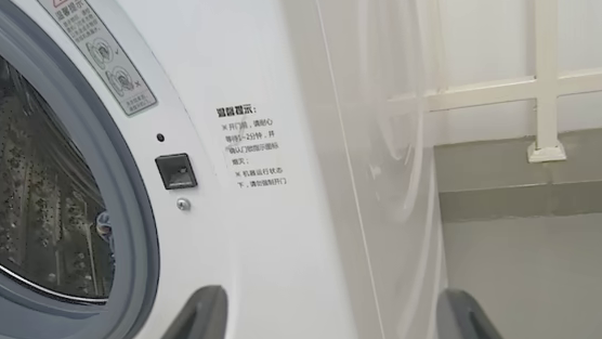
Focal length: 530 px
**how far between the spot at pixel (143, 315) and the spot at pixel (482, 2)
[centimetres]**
It's about 84.9 centimetres.

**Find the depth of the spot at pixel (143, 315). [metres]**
0.387 metres.

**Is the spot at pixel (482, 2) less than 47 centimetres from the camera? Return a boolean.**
false

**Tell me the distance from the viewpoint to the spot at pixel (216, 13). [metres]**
Roughly 0.250 metres from the viewpoint.

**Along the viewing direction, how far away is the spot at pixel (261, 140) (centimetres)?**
Looks like 27.0 centimetres.

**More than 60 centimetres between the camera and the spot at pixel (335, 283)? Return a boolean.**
false

